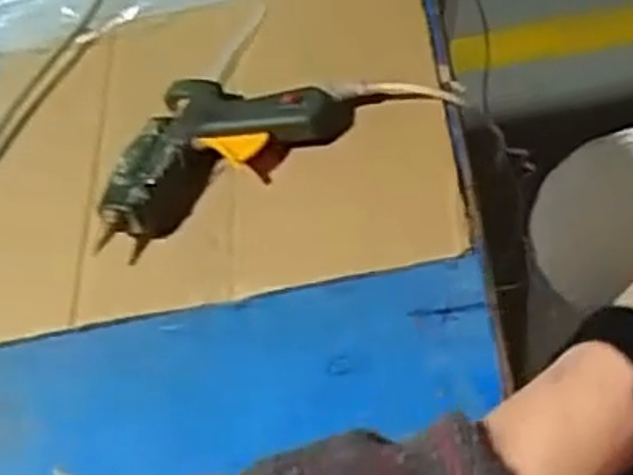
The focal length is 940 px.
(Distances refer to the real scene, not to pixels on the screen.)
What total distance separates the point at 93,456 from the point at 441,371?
178mm

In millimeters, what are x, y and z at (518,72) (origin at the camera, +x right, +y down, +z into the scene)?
(344, -280, 1557)

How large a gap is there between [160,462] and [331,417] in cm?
8.6

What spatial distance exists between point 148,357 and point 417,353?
0.468 ft

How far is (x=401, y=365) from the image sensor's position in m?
0.494

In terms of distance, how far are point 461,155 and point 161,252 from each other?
7.22 inches

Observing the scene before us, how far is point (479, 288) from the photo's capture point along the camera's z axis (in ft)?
1.667

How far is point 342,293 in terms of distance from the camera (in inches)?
20.70

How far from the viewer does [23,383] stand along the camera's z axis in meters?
0.544

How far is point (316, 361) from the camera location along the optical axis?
0.506 metres

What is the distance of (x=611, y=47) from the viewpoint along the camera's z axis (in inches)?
63.64

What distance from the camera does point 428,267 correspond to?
0.521 metres

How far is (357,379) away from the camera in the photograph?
0.494 metres

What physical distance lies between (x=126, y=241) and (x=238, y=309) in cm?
8.2

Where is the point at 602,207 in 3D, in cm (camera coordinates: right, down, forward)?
(30.2, -3.1, 95.2)

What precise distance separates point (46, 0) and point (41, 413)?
0.315 m

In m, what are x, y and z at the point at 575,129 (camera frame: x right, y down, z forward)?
(0.439, -0.183, 1.539)

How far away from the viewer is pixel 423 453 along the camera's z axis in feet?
1.070
